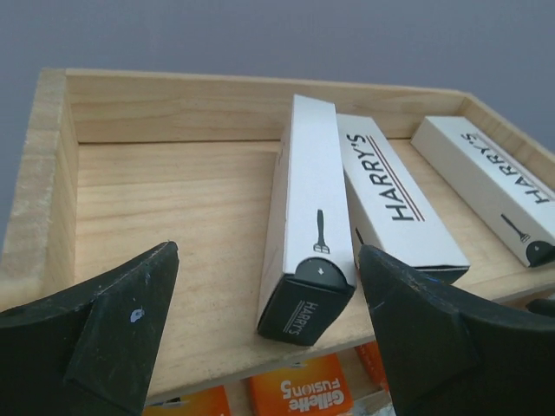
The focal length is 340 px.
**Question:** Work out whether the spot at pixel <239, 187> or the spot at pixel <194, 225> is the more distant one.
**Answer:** spot at pixel <239, 187>

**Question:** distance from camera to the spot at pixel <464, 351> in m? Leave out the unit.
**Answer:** 0.069

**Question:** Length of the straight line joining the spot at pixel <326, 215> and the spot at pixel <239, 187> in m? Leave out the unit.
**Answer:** 0.101

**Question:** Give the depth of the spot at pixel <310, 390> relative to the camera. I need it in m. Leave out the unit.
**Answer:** 0.351

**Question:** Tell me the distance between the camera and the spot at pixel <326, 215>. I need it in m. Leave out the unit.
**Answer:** 0.171

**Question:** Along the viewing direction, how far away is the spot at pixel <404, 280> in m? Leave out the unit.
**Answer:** 0.100

